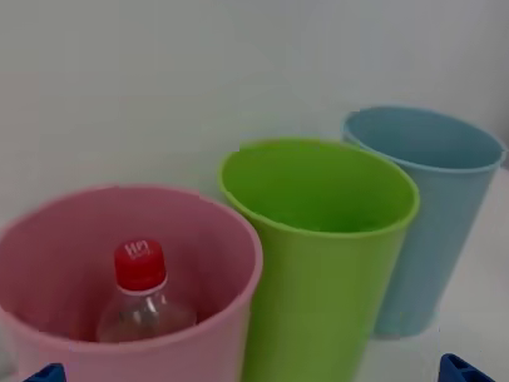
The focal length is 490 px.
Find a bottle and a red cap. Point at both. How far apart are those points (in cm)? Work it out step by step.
Bottle: at (143, 299), depth ≈ 34.6 cm
Red cap: at (139, 263), depth ≈ 33.5 cm
Gap in the image plane ≈ 2.6 cm
Depth gap = 34.6 − 33.5 = 1.1 cm
Total distance = √(gap in the image plane² + depth gap²) = √(2.6² + 1.1²) = 2.8 cm
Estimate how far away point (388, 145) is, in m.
0.56
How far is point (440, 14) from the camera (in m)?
0.66
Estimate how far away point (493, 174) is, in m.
0.47
